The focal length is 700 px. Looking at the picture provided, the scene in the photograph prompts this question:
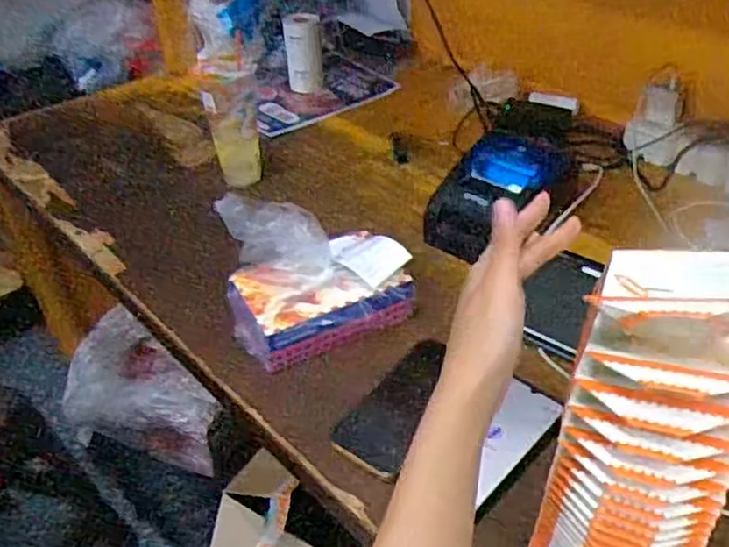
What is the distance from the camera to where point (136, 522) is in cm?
138.7

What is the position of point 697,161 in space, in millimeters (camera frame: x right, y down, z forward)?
(476, -159, 984)

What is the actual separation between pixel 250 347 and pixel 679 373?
48.5 cm

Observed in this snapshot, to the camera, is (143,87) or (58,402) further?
(58,402)

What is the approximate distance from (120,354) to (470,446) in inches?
49.16

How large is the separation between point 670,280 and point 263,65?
0.962m

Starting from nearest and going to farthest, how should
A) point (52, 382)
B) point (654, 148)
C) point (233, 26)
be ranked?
point (654, 148) → point (233, 26) → point (52, 382)

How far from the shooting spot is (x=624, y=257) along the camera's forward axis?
21.62 inches

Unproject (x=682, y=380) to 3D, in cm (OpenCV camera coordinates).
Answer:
(19.2, 6.4, 41.6)

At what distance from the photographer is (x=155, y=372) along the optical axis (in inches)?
52.20

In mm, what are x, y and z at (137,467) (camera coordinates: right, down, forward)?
(-442, 378, 1367)

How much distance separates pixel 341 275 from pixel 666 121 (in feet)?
1.823

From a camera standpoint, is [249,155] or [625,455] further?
[249,155]

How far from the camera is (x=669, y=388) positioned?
16.31 inches

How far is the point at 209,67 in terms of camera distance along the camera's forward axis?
960mm

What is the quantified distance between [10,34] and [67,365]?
0.771m

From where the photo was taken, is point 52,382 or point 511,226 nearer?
point 511,226

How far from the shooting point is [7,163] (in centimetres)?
113.2

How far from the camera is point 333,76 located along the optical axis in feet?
4.224

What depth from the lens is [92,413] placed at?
4.971 feet

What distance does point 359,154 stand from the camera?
111.8 centimetres

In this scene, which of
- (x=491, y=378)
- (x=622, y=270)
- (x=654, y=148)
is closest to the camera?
(x=491, y=378)

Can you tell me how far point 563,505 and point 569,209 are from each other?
1.622 feet
